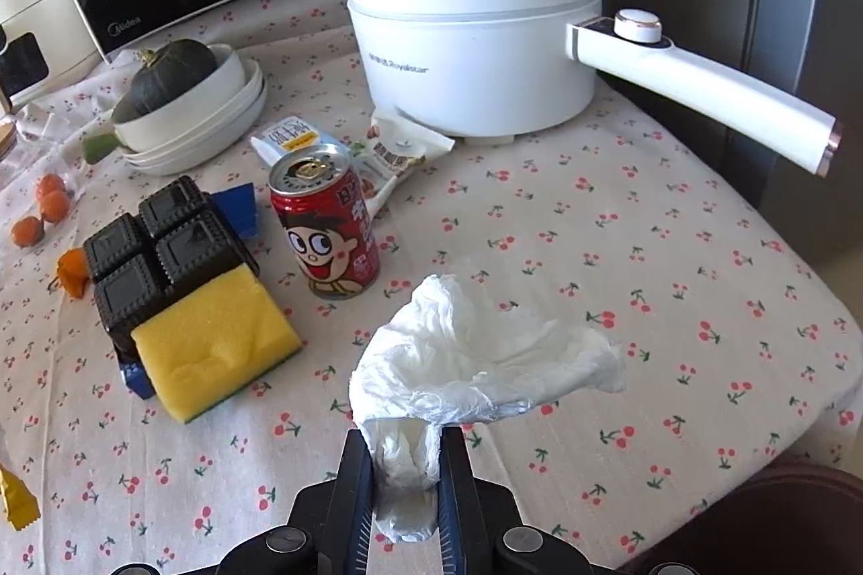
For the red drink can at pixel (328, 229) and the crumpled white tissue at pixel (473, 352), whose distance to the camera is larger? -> The red drink can.
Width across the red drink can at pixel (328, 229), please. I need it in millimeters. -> Approx. 51 mm.
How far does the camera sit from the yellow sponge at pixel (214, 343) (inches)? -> Approx. 10 in.
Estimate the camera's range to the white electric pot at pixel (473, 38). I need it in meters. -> Approx. 0.32 m.
